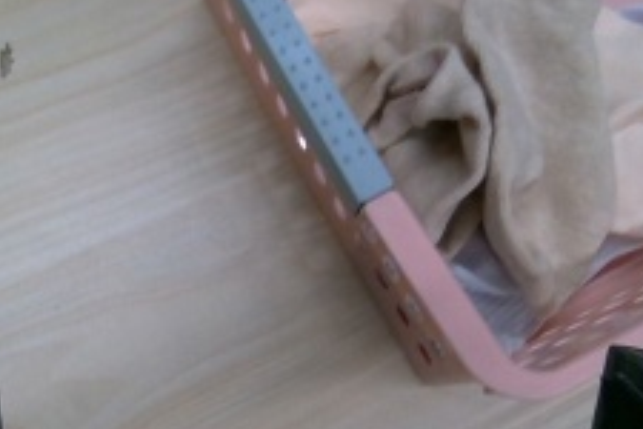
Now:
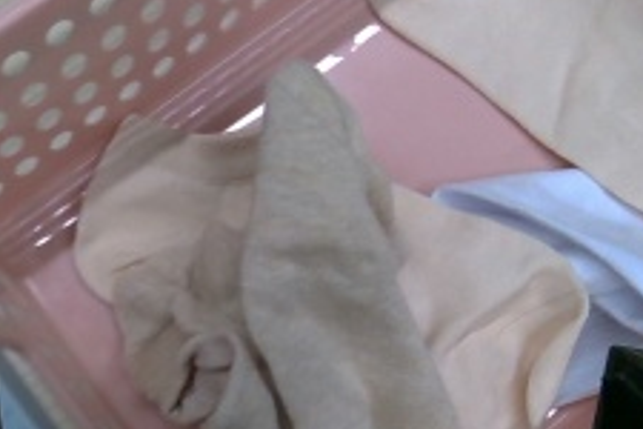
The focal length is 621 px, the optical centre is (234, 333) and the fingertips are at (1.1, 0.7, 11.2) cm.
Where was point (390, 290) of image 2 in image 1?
[587, 33]
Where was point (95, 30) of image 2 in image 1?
out of view
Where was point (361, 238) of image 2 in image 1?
out of view
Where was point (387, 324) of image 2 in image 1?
[576, 68]
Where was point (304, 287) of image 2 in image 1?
[512, 16]
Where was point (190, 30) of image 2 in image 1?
out of view
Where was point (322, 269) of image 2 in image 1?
[533, 0]
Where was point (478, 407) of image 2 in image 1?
[636, 183]
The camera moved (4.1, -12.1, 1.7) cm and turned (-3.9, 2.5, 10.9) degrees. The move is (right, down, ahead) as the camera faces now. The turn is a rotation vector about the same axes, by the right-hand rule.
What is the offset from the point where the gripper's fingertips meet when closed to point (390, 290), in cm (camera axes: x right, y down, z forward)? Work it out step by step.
In image 1: (587, 33)
Lens distortion: small
Without the rotation = (587, 33) rotated by (3.9, -2.5, -10.9) degrees = (498, -74)
Parallax in y = -74 - 290 = -364 px
Pixels from centre = -74 - 333 = -407 px
Depth = (focal length * move down - pixels from centre * move ahead) / parallax = (621 * (-12.1) - (-407) * 1.7) / (-364) = (-7514.1 - (-691.9)) / (-364) = -6822.2 / (-364) = 18.7 cm
Right of the camera = (x - centre x) * depth / focal length = (390 - 234) * 18.7 / 621 = 4.7 cm
Down from the camera = (y - centre y) * depth / focal length = (290 - 333) * 18.7 / 621 = -1.3 cm
Offset = (right, down, depth) - fingertips = (4.7, -1.3, 18.7) - (1.1, 0.7, 11.2) = (3.6, -2.0, 7.5) cm
Would the fingertips close on that exact spot? no
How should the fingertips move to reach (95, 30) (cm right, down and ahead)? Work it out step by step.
In image 1: out of view, so can't triangulate
Depth ≈ 18.2 cm
Right of the camera = (x - centre x) * depth / focal length = (95 - 234) * 18.2 / 621 = -4.1 cm
Down from the camera = (y - centre y) * depth / focal length = (30 - 333) * 18.2 / 621 = -8.9 cm
Offset = (right, down, depth) - fingertips = (-4.1, -8.9, 18.2) - (1.1, 0.7, 11.2) = (-5.2, -9.6, 7.0) cm
Would the fingertips close on that exact spot? no
